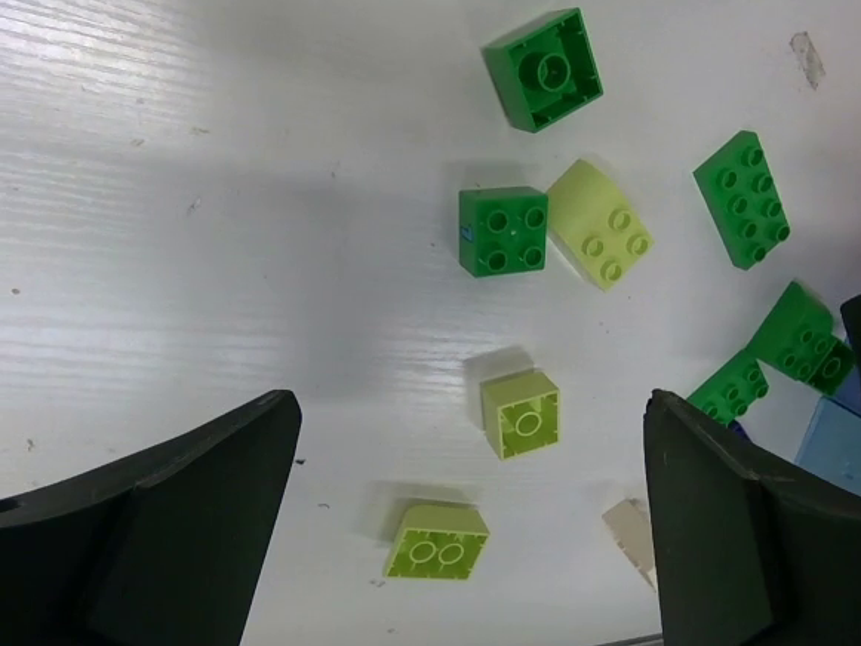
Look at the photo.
Is the lime brick @ x=597, y=230 in the direction the gripper goes when it moves left in the camera image?
=> no
Suppose the gripper grabbed at its current spot and missed the lime brick @ x=597, y=230; from the camera's view, was the lime brick @ x=597, y=230 to the right or left of the miss?
=> right
